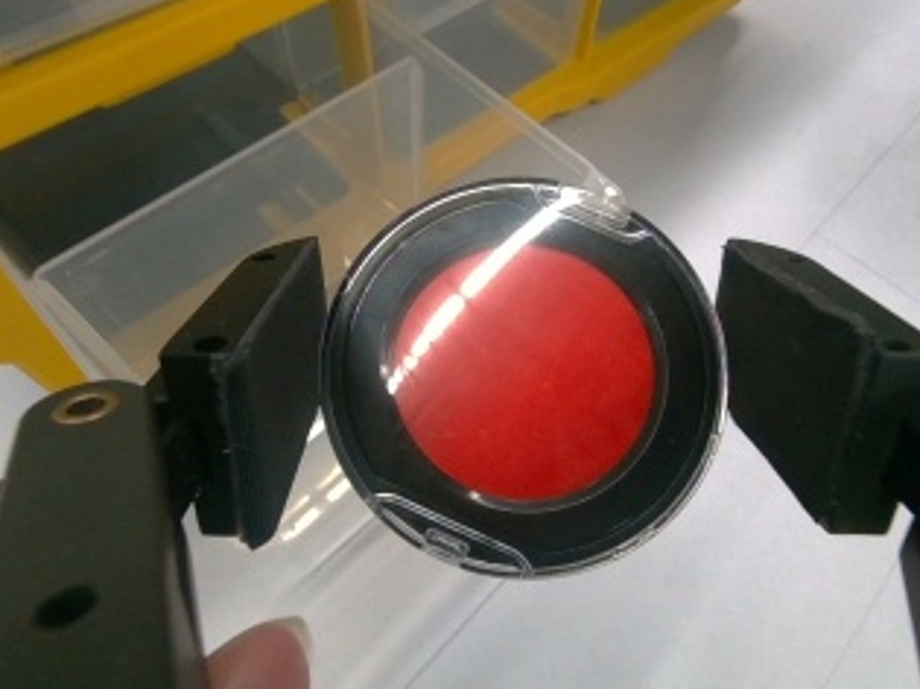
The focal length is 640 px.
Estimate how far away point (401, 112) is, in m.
0.190
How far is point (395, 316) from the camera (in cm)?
9.1
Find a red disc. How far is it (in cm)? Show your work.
Position in the image: (518, 375)
Edges: (431, 281), (617, 466)
Span in the image = √((617 − 431)² + (466 − 281)²) = 262 px
Real span ≈ 3.7 cm
Depth = focal length × real span / span in the image = 640 × 3.7 / 262 = 9.0 cm
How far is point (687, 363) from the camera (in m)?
0.090
